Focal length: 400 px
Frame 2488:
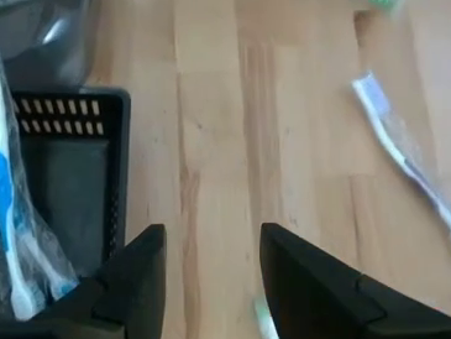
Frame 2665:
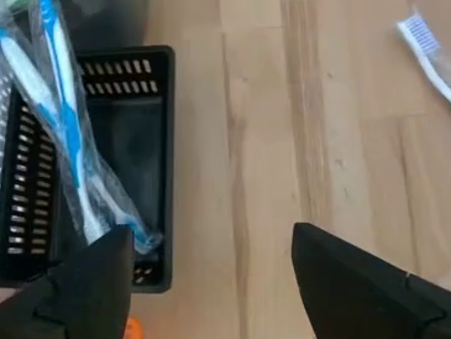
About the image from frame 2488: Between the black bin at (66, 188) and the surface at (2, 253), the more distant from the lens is the black bin at (66, 188).
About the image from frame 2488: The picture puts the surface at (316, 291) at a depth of 7.5cm.
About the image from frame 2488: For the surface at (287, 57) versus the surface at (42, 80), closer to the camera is the surface at (42, 80).
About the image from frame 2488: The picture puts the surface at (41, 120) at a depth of 23.9cm.
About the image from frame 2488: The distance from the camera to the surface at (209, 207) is 27.0cm.
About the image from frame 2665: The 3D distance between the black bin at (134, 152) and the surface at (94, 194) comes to 5.0cm.
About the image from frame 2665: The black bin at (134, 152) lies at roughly 29.5cm from the camera.
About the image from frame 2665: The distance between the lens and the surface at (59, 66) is 24.9cm.
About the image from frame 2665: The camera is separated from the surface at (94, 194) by 25.9cm.
